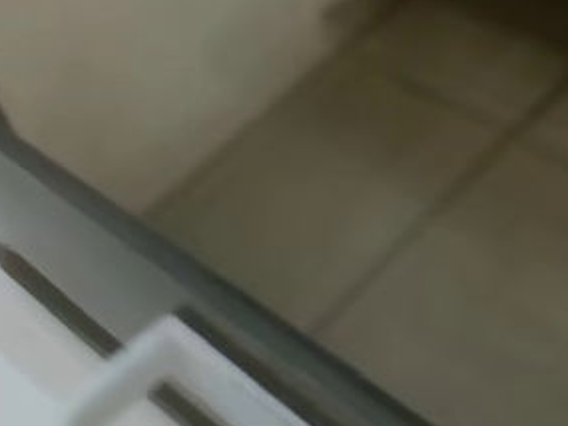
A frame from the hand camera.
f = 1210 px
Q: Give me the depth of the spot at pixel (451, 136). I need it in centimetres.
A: Looks like 34.5cm.
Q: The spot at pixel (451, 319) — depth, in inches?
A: Approximately 11.8in.
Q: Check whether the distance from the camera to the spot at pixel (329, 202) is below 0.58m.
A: Yes
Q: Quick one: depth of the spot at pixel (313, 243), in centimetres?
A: About 32.7cm from the camera.
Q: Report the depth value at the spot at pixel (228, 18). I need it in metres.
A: 0.366m.
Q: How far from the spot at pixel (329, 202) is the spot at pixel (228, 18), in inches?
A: 2.7in or so.
